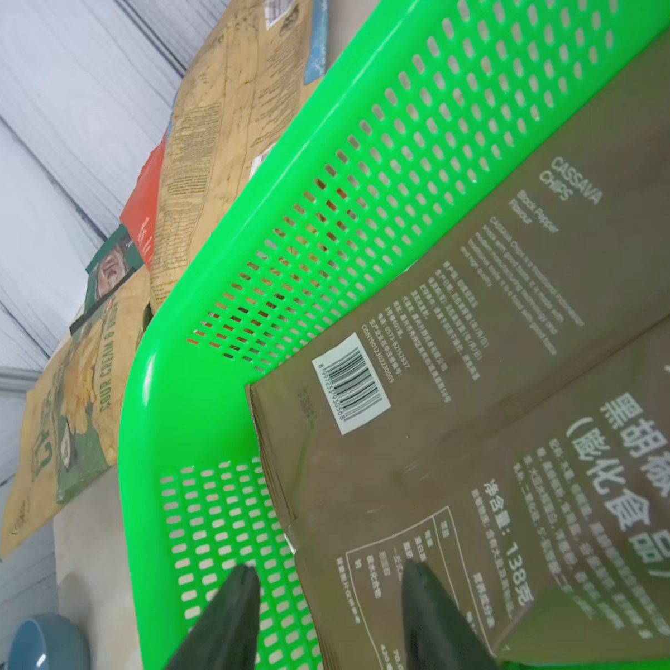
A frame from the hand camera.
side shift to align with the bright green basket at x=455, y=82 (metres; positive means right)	0.05
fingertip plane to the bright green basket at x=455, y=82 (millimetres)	124
